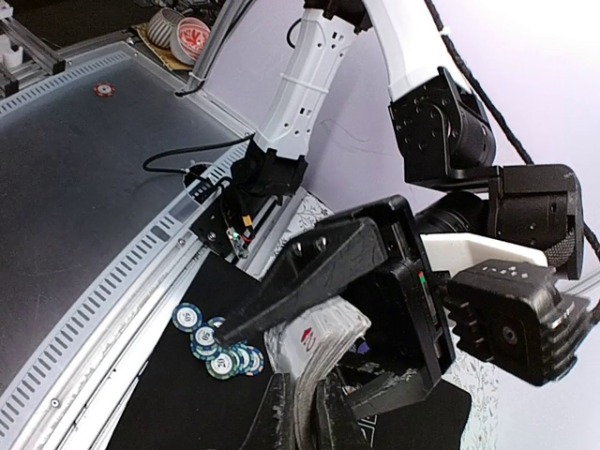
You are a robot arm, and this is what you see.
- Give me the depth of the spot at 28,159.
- 345 mm
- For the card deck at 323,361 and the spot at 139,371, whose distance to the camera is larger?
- the spot at 139,371
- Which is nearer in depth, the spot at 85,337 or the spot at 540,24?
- the spot at 85,337
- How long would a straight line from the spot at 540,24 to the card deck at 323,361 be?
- 617 mm
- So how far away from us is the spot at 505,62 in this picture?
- 428 mm
